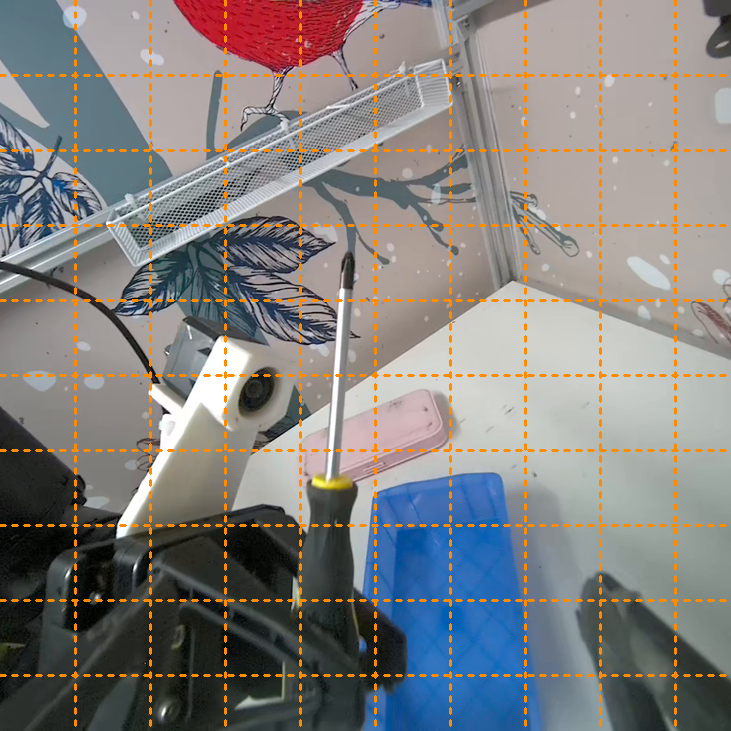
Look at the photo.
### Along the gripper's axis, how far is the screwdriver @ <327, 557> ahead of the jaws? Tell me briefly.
Roughly 1.3 inches.

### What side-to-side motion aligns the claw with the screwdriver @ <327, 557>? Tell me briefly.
Best guess: 0.7 inches to the left.

